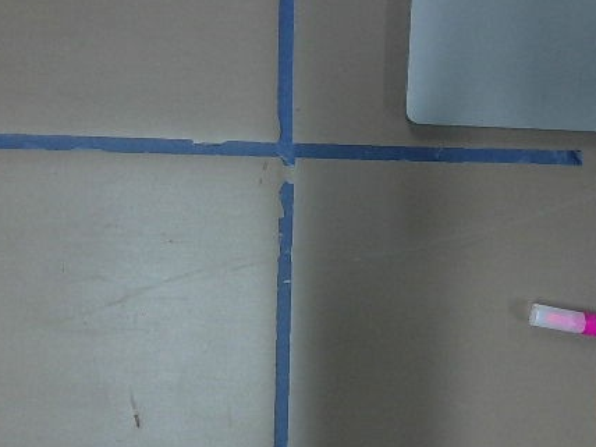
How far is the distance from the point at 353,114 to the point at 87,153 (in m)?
0.183

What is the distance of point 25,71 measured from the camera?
0.445m

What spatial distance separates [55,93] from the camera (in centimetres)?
44.7

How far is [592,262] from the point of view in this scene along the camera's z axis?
1.468 feet

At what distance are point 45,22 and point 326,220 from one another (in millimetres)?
228

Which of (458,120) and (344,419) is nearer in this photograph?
(458,120)

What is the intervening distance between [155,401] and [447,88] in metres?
0.302

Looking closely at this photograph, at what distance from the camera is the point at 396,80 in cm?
43.8

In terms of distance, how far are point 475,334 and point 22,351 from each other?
1.059 ft

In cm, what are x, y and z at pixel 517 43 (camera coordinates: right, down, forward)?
(14.6, -12.0, 42.4)

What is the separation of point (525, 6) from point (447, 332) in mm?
230

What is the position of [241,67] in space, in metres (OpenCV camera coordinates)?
(-0.038, -0.105, 0.440)

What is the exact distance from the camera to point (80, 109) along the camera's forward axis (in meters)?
0.447

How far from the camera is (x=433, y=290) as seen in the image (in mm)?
454

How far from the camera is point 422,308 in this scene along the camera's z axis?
456 mm

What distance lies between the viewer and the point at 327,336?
0.460 m

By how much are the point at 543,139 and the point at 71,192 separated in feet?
1.075

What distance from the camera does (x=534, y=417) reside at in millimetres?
462

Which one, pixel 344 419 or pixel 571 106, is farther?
pixel 344 419

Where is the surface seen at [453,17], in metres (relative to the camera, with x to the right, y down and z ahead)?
(0.103, -0.137, 0.424)

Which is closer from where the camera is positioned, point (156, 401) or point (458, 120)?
point (458, 120)
